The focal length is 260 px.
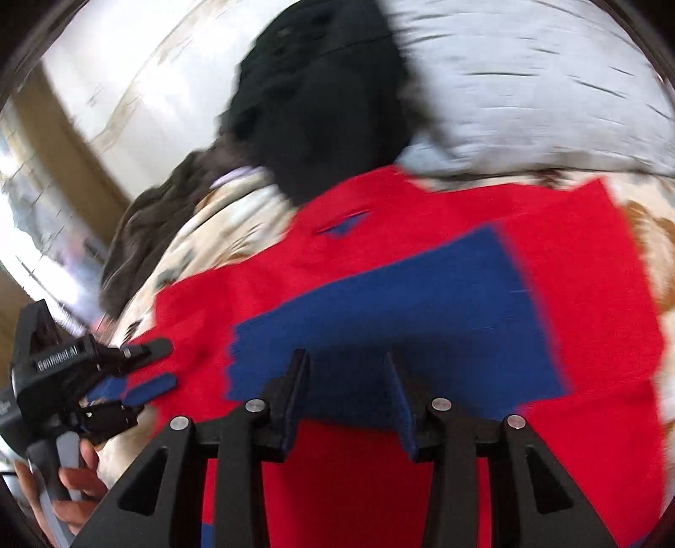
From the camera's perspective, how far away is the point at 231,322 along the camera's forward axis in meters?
0.23

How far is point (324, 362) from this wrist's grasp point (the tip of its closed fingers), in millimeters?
30

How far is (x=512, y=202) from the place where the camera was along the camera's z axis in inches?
6.56

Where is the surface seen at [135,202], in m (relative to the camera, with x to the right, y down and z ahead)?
(-0.511, -0.213, 0.465)

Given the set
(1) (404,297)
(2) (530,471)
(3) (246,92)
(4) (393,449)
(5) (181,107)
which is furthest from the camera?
(5) (181,107)

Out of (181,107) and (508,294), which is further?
(181,107)

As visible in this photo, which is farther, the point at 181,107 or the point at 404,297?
the point at 181,107

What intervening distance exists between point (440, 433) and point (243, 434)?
5.8 cm

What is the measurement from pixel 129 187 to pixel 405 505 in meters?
1.26

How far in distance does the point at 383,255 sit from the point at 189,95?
1.50 m

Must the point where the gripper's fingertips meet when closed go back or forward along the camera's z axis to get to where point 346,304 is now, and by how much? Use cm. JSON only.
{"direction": "forward", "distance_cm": 3.9}

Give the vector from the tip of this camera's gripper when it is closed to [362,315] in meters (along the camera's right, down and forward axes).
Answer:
(0.011, -0.020, 0.028)

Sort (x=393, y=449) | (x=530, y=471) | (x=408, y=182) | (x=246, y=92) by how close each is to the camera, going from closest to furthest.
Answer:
(x=530, y=471) → (x=393, y=449) → (x=408, y=182) → (x=246, y=92)

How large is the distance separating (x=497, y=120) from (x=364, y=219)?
0.17m

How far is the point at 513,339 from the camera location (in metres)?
0.11

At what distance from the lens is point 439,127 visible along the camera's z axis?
0.704 ft

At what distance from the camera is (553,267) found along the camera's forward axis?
0.407 feet

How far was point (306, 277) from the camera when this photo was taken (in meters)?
0.22

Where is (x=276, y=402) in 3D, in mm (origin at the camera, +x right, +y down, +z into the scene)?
(-22, 38, 79)

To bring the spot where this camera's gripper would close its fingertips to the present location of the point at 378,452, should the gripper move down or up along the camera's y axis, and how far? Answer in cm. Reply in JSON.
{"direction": "down", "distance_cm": 4.9}

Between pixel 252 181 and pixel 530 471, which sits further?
pixel 252 181

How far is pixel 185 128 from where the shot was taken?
3.080 feet

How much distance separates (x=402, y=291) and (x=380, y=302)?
0.01 m

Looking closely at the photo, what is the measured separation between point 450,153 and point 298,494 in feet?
1.01

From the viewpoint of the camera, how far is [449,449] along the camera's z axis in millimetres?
55

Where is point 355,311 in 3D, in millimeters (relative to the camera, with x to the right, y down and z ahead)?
(8, 14, 162)

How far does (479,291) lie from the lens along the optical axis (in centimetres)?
12.9
